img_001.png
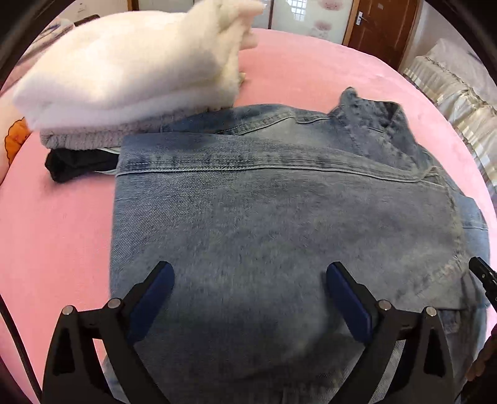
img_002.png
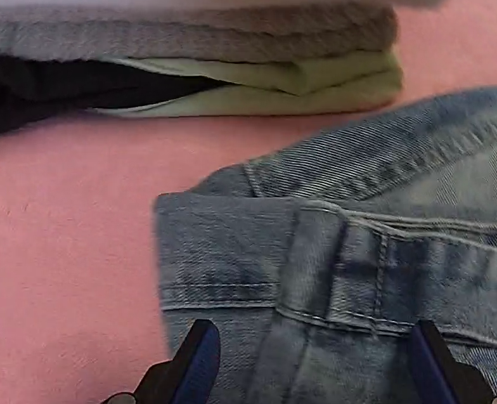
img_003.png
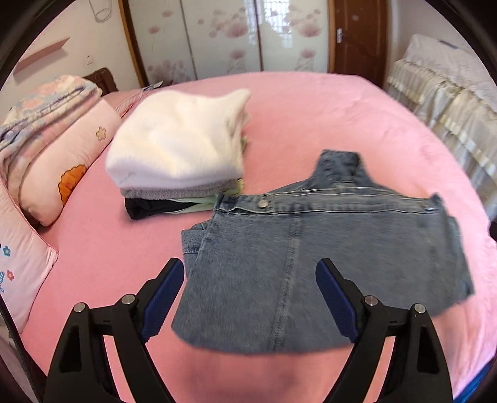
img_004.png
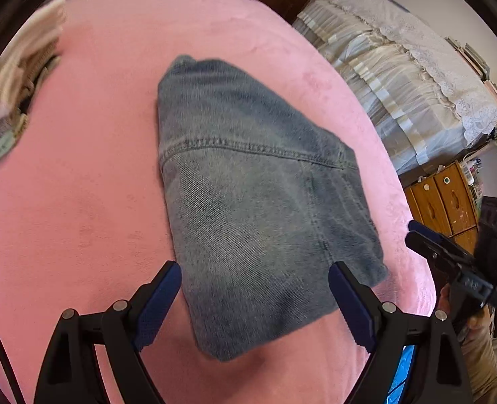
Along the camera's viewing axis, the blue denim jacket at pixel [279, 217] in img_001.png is 11.9 cm out.
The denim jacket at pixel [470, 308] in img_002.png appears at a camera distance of 11.3 cm.
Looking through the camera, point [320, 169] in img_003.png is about 35.4 cm away.
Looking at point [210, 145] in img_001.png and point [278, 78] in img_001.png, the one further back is point [278, 78] in img_001.png.
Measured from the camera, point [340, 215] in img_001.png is 12.2 cm away.
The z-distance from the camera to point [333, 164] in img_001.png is 14.2 cm.
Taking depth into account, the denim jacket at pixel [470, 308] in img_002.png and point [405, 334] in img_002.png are 2.5 cm apart.
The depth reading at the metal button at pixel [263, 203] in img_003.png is 31.8 cm.
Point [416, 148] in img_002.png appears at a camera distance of 14.8 cm.
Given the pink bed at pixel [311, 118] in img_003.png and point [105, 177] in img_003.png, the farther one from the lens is the pink bed at pixel [311, 118] in img_003.png.
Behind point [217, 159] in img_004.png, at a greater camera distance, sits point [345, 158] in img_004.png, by 12.2 cm.
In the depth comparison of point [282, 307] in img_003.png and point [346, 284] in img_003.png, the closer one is point [346, 284] in img_003.png.
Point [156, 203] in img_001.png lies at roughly 11.8 cm from the camera.
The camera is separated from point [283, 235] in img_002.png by 13.9 cm.
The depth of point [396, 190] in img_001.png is 14.3 cm.
